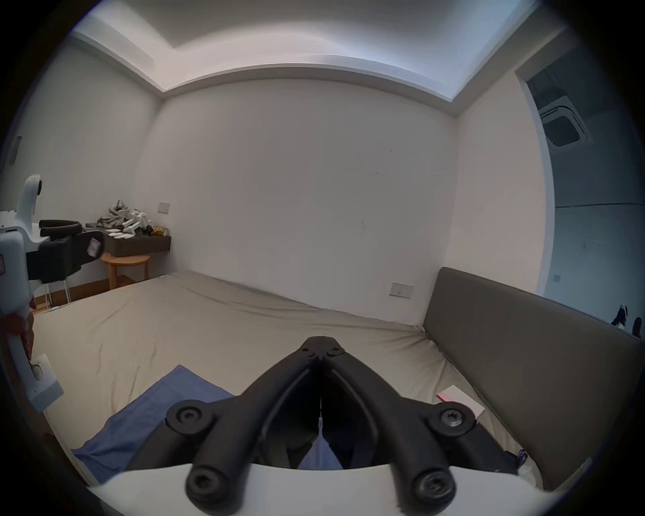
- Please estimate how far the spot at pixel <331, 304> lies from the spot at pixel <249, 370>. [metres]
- around 0.839 m
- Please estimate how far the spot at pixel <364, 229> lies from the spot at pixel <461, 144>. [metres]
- around 1.142 m
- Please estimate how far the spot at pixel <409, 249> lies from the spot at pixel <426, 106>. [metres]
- around 1.288 m
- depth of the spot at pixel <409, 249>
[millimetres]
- around 1278 mm
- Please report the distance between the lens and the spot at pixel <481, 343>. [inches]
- around 25.3 in
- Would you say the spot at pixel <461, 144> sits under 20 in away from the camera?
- no
